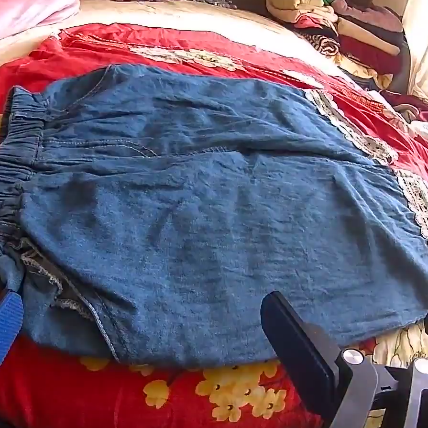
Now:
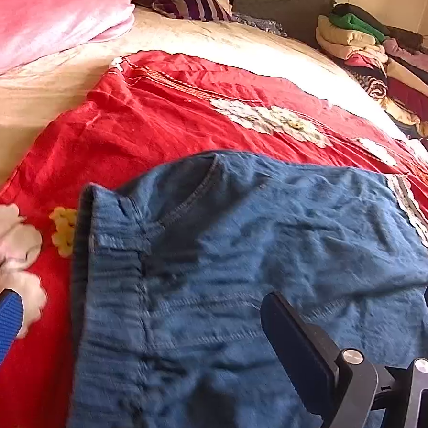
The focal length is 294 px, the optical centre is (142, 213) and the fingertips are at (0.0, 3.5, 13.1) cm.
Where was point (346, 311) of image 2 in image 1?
[229, 156]
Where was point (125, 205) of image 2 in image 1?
[36, 96]
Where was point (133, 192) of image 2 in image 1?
[44, 90]
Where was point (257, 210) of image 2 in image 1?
[137, 91]
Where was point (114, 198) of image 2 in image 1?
[29, 92]
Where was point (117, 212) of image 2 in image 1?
[30, 99]
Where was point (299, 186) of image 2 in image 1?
[188, 83]
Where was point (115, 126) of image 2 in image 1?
[42, 64]
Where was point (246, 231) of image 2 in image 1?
[125, 101]
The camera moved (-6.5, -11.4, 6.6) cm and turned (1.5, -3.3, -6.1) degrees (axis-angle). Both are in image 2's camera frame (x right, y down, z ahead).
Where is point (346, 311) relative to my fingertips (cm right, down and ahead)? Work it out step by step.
Match in image 1: (229, 156)
Lens distortion: too large to triangulate
Depth ≈ 18.3 cm
Right of the camera ≈ 16.2 cm
Down from the camera ≈ 7.8 cm
Offset = (right, down, depth) - fingertips = (16.2, 7.8, 18.3) - (0.0, 3.5, 13.1) = (16.2, 4.3, 5.2) cm
Between the fingers? no
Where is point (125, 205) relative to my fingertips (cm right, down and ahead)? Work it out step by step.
Match in image 1: (36, 96)
Lens distortion: too large to triangulate
Depth ≈ 20.5 cm
Right of the camera = (x - centre x) · depth / focal length = (125 - 142) · 20.5 / 294 = -1.2 cm
Down from the camera = (y - centre y) · depth / focal length = (205 - 213) · 20.5 / 294 = -0.6 cm
Offset = (right, down, depth) - fingertips = (-1.2, -0.6, 20.5) - (0.0, 3.5, 13.1) = (-1.2, -4.1, 7.4) cm
Between the fingers? no
